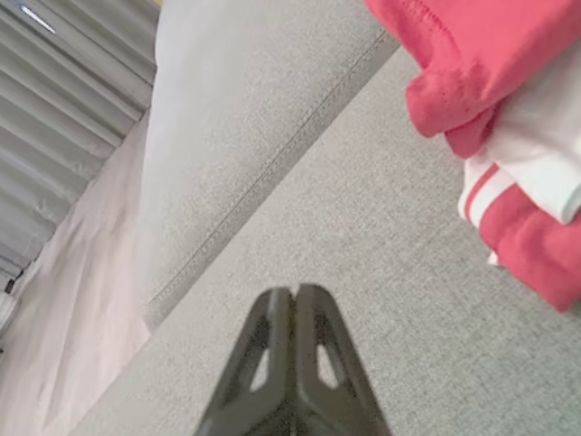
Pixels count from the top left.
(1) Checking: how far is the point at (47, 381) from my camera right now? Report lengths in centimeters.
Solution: Roughly 209.3 cm from the viewpoint.
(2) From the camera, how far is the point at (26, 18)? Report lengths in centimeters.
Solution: 347.6 cm, roughly.
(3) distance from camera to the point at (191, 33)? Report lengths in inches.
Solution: Depth: 47.8 in.
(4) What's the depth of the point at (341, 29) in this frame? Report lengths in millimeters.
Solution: Roughly 580 mm.
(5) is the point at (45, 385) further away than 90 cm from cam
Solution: Yep
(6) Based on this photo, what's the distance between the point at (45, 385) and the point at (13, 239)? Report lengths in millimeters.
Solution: Estimated: 2100 mm.
